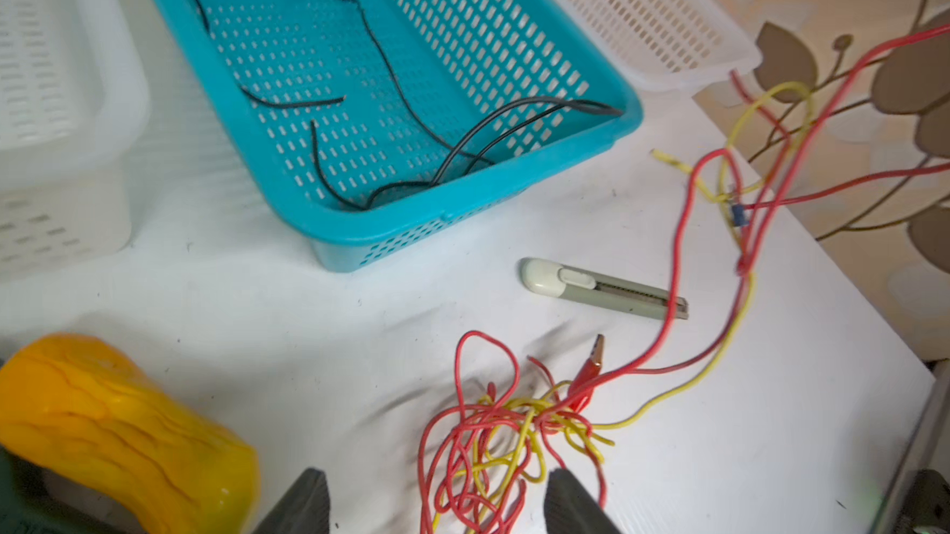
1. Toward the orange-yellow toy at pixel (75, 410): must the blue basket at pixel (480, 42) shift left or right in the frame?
left
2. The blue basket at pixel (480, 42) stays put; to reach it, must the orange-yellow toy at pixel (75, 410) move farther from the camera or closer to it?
farther
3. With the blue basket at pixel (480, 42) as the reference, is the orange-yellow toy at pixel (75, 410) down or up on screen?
down
